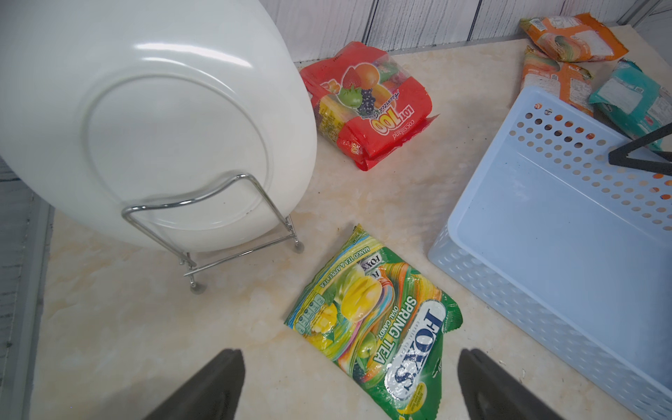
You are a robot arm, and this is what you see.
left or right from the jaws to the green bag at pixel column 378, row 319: right
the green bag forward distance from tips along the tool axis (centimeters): 11.2
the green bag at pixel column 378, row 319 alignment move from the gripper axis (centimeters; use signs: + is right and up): [3.6, -10.8]
